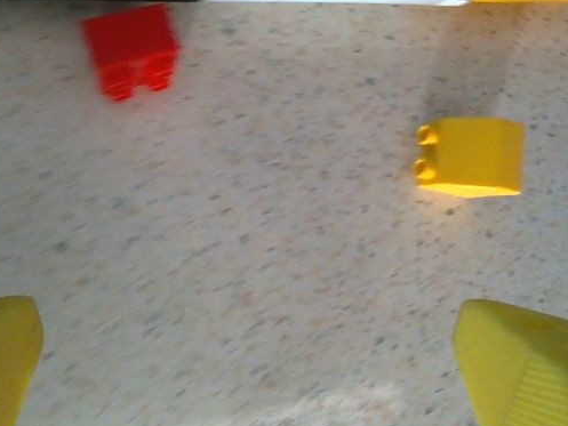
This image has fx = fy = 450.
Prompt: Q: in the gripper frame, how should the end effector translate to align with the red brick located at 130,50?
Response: Left 4.1cm, up 3.5cm.

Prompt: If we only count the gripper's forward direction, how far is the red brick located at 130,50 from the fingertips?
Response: 8.9cm.

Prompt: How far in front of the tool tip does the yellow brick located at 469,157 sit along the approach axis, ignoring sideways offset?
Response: 10.8cm.

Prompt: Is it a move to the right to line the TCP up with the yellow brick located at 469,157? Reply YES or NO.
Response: YES.

